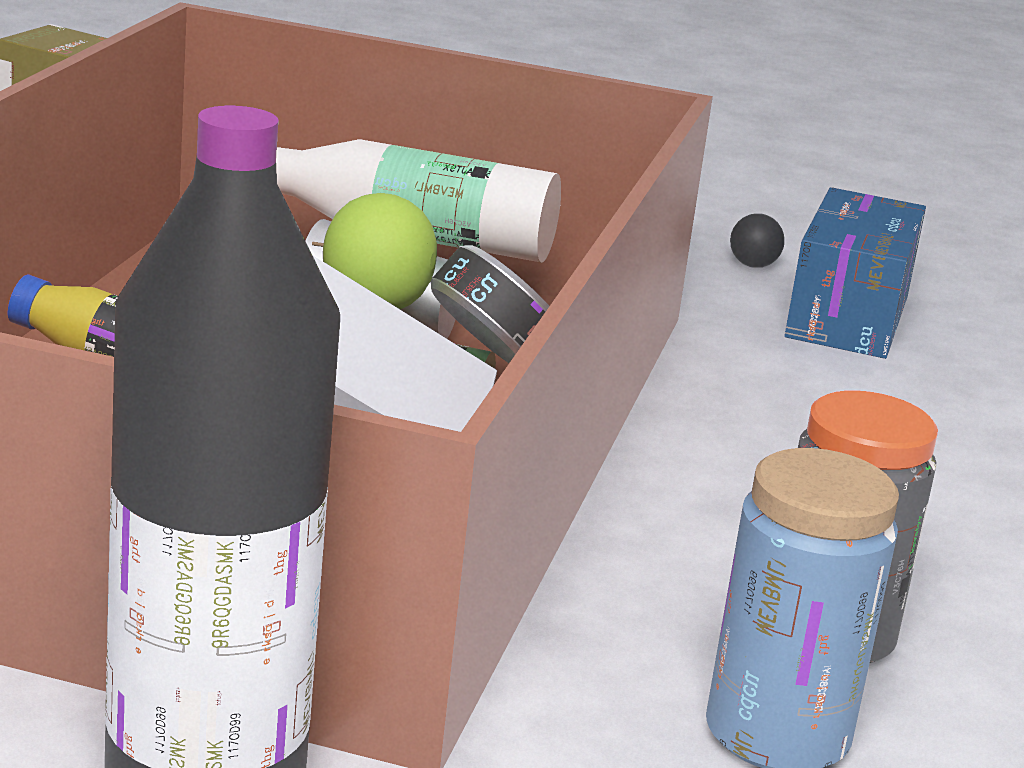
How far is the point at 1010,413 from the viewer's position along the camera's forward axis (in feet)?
4.383

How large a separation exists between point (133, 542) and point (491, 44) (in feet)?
4.522

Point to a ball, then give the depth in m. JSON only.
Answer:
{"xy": [757, 240], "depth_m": 1.516}

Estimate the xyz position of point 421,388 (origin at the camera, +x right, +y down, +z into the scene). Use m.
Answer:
(-0.050, 0.002, 1.082)

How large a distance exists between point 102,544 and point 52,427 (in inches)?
2.35

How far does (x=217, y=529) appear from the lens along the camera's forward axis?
2.487 feet

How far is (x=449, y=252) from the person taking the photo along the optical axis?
1.442m

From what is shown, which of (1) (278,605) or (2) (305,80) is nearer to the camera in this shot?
(1) (278,605)

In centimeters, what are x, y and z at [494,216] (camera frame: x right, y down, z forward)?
(-1.1, -10.9, 127.1)

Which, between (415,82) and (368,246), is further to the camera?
(415,82)

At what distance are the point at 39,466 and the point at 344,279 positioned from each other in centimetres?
26.6

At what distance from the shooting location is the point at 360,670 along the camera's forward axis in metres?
0.881

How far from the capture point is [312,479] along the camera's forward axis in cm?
77.5

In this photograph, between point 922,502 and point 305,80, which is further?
point 305,80

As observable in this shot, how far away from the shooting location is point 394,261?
1.148 m

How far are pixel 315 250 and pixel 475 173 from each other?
117 mm

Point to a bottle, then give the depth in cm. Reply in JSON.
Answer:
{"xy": [219, 470], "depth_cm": 74.7}

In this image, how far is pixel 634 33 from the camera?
2.188m

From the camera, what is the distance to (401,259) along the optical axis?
114.9 centimetres
